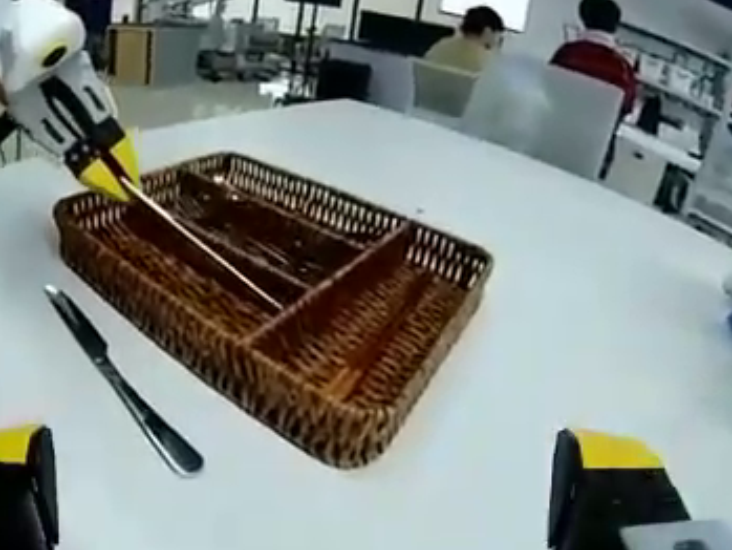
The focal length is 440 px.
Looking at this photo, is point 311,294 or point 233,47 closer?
point 311,294

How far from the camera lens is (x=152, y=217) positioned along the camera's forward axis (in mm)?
388

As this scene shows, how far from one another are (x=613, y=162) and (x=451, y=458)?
2.73 m

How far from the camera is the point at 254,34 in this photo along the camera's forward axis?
15.293 feet

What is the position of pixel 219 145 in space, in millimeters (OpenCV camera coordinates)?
(-247, -220, 700)

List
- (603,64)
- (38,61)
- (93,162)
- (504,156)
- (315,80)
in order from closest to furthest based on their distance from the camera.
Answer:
(38,61)
(93,162)
(504,156)
(603,64)
(315,80)

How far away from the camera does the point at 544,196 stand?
791mm

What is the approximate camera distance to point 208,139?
71.5 cm

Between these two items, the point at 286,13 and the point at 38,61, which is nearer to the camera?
the point at 38,61

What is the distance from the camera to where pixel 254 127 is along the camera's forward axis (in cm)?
83.6

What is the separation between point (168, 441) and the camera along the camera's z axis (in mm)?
234

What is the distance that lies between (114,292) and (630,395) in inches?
18.10

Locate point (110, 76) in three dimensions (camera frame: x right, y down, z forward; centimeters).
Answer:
(-293.4, -230.8, 414.2)

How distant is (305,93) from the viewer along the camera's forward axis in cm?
440.1

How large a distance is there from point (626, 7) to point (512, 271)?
190.07 inches

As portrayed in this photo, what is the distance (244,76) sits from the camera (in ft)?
15.40

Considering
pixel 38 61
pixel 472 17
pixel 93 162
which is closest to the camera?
pixel 38 61

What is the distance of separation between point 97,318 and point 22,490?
282 millimetres

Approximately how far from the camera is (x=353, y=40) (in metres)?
4.18

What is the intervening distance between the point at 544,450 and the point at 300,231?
0.936 ft

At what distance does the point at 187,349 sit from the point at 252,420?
0.217 ft

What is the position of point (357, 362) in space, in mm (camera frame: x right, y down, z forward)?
(-5, 64, 323)

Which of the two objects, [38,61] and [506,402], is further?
[506,402]
